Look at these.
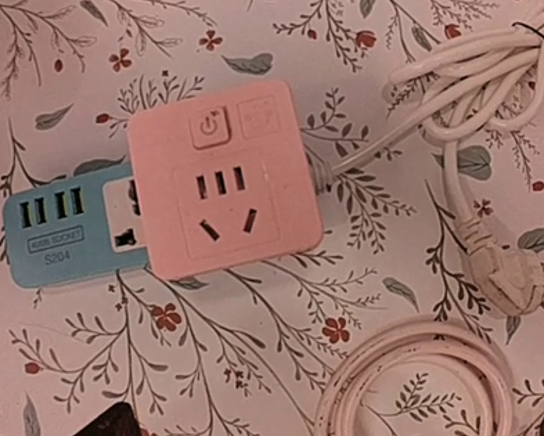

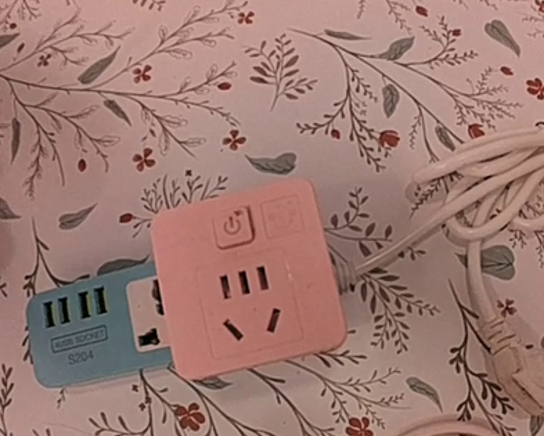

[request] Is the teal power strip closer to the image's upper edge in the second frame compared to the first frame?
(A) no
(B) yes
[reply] A
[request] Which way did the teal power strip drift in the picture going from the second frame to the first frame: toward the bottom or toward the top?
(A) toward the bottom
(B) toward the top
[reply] B
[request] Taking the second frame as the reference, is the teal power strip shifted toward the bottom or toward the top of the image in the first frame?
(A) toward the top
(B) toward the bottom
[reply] A
